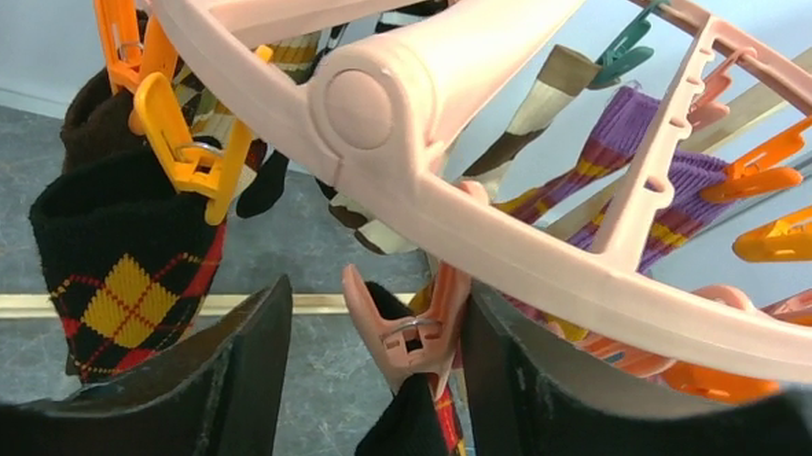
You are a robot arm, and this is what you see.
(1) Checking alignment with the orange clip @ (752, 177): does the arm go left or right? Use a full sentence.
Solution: To bring the tool in line with the orange clip @ (752, 177), nudge it right.
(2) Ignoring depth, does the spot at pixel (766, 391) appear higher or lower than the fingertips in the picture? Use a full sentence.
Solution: In the picture, the spot at pixel (766, 391) appears lower than the fingertips.
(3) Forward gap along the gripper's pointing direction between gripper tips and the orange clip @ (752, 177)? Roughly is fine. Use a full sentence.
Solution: Counting only the direction the gripper points, the orange clip @ (752, 177) is ahead of the jaw tips by 120 millimetres.
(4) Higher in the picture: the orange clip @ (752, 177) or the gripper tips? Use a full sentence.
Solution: In the picture, the orange clip @ (752, 177) appears higher than the gripper tips.
